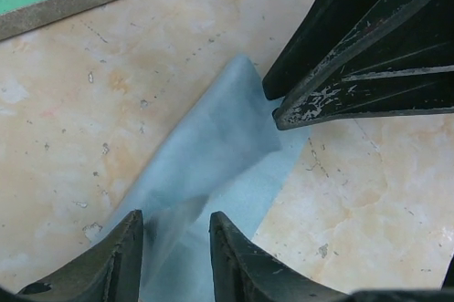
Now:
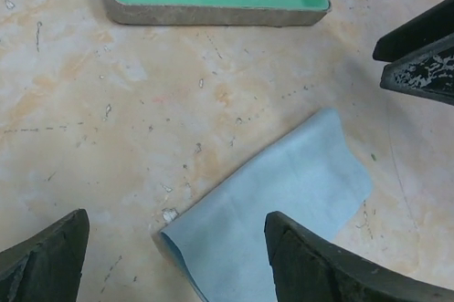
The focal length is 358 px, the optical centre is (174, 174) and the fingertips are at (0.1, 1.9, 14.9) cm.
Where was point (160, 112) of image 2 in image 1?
[53, 126]
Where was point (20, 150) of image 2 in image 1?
out of view
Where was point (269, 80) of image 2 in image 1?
[167, 47]
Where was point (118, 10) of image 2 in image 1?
out of view
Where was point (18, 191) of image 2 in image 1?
out of view
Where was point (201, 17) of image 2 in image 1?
[68, 7]
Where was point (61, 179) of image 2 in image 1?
out of view
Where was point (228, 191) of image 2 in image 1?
[145, 186]
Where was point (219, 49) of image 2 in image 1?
[102, 33]
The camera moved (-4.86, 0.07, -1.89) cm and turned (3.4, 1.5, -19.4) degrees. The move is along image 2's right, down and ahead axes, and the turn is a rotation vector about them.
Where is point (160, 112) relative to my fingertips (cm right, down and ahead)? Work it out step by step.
In image 1: (53, 126)
Lens distortion: small
With the camera's turn undone = (53, 126) rotated by (-3.4, -1.5, 19.4) degrees = (63, 108)
Shift in x = 63 − 160 = -97 px
Pixels from centre = 63 − 174 = -111 px
Depth = (focal length × move right − pixels from centre × move ahead) / shift = (358 × (-4.86) − (-111) × (-1.89)) / (-97) = (-1739.88 − 209.79) / (-97) = -1949.67 / (-97) = 20.1 cm
Right of the camera = (x − centre x) × depth / focal length = (160 − 174) × 20.1 / 358 = -0.8 cm
Down from the camera = (y − centre y) × depth / focal length = (112 − 174) × 20.1 / 358 = -3.5 cm
From the fingertips = (right, down, depth) − fingertips = (-0.8, -3.5, 20.1) − (0.1, 1.9, 14.9) = (-0.9, -5.4, 5.2) cm
Between the fingers? no
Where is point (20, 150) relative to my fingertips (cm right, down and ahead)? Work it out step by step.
In image 1: out of view, so can't triangulate
Estimated depth ≈ 17.0 cm
Right of the camera = (x − centre x) × depth / focal length = (20 − 174) × 17.0 / 358 = -7.3 cm
Down from the camera = (y − centre y) × depth / focal length = (150 − 174) × 17.0 / 358 = -1.1 cm
From the fingertips = (right, down, depth) − fingertips = (-7.3, -1.1, 17.0) − (0.1, 1.9, 14.9) = (-7.4, -3.0, 2.1) cm
Between the fingers? no
